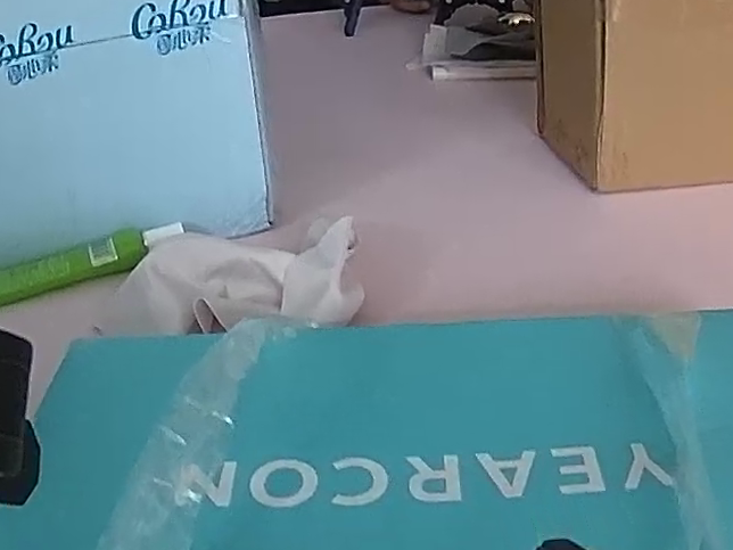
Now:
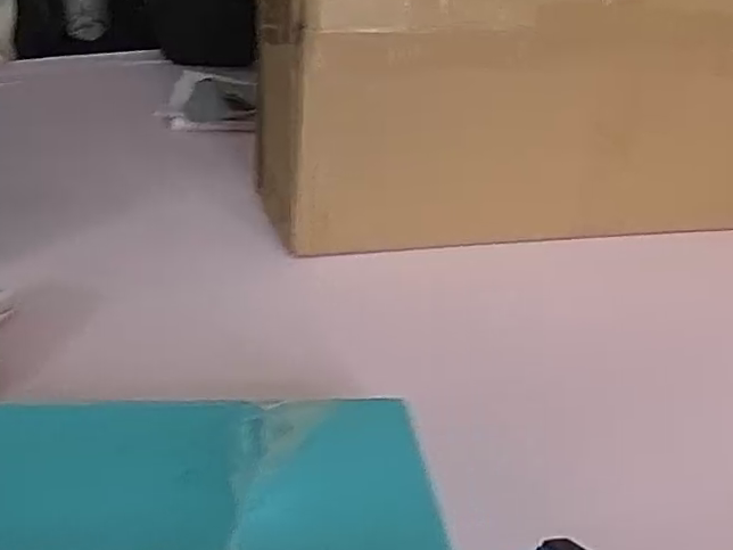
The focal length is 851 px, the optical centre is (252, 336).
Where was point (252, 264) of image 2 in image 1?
[563, 200]
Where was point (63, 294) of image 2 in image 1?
[397, 231]
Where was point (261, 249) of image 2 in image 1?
[566, 187]
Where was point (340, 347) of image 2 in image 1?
[664, 272]
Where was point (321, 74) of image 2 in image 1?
[622, 25]
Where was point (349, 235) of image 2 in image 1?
[644, 172]
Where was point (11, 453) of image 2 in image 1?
[440, 365]
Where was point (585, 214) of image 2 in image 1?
out of view
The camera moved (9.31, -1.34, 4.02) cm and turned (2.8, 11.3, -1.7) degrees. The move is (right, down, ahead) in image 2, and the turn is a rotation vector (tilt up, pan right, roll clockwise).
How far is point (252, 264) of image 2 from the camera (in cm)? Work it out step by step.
Match in image 1: (563, 200)
Lens distortion: too large to triangulate
Depth ~ 49.7 cm
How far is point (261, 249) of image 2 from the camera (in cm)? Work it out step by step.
Match in image 1: (566, 187)
Lens distortion: too large to triangulate
Depth ~ 51.9 cm
